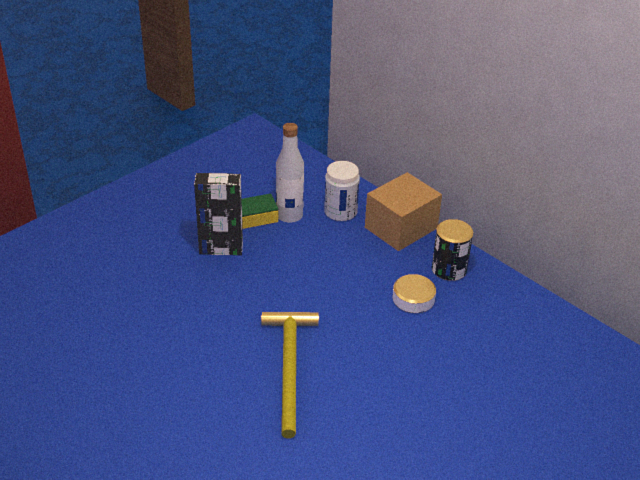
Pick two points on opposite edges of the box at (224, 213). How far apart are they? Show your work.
Real size ≈ 9.2 cm
Endpoints: (196, 214), (241, 213)
Size in the image = sqrt((241 - 196)^2 + (214 - 213)^2) = 45 px
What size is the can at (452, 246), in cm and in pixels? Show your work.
Real size ≈ 12.6 cm
Endpoints: (448, 280), (456, 220)
Size in the image = sqrt((456 - 448)^2 + (280 - 220)^2) = 61 px
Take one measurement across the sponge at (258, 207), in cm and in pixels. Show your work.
Real size ≈ 6.6 cm
Endpoints: (256, 196), (261, 224)
Size in the image = sqrt((261 - 256)^2 + (224 - 196)^2) = 28 px
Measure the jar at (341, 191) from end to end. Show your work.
Real size ≈ 13.0 cm
Endpoints: (340, 220), (343, 161)
Size in the image = sqrt((343 - 340)^2 + (220 - 161)^2) = 59 px
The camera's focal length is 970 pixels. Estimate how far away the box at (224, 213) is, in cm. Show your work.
Depth = focal length * real size / size in the image = 970 * 9.2 / 45 = 198.3 cm
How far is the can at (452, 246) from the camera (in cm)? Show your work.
Depth = focal length * real size / size in the image = 970 * 12.6 / 61 = 200.4 cm
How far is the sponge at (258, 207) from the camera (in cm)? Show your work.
Depth = focal length * real size / size in the image = 970 * 6.6 / 28 = 228.6 cm
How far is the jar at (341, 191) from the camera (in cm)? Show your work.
Depth = focal length * real size / size in the image = 970 * 13.0 / 59 = 213.7 cm
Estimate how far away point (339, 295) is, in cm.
195.4
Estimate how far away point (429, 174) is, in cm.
252.1
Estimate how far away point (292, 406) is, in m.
1.70
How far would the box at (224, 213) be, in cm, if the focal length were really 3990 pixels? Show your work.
Depth = focal length * real size / size in the image = 3990 * 9.2 / 45 = 815.7 cm
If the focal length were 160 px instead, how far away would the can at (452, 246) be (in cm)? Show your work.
Depth = focal length * real size / size in the image = 160 * 12.6 / 61 = 33.0 cm
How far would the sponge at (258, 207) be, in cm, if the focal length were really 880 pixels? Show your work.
Depth = focal length * real size / size in the image = 880 * 6.6 / 28 = 207.4 cm
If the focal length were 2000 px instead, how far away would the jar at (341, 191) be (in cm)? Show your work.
Depth = focal length * real size / size in the image = 2000 * 13.0 / 59 = 440.7 cm
